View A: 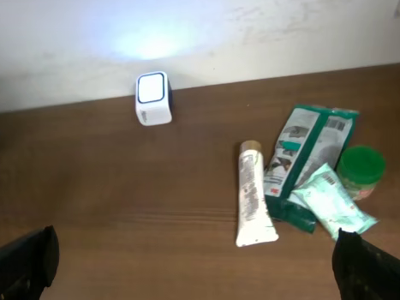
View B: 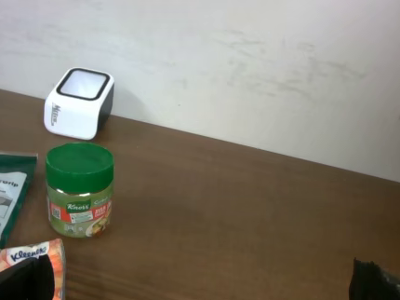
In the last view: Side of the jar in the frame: left.
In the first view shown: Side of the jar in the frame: right.
